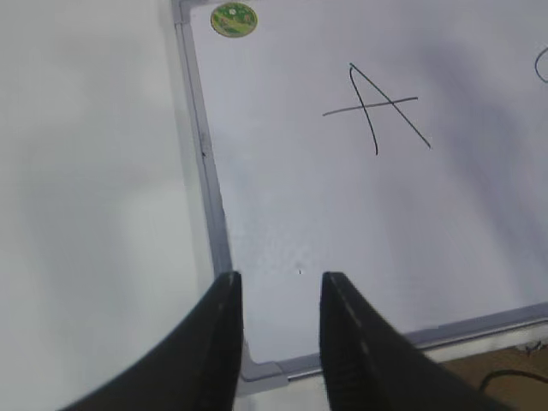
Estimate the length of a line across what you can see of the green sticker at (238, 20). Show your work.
Actual span ~ 5.8 cm
Edges: (211, 20), (258, 20)
Span in pixels = 258 - 211 = 47 px
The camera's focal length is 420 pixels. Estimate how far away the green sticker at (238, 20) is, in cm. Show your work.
Depth = focal length * actual span / span in pixels = 420 * 5.8 / 47 = 51.8 cm
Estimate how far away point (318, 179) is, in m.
0.452
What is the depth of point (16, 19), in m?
0.503
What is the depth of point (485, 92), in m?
0.512
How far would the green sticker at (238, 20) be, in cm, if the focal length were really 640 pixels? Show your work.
Depth = focal length * actual span / span in pixels = 640 * 5.8 / 47 = 79.0 cm
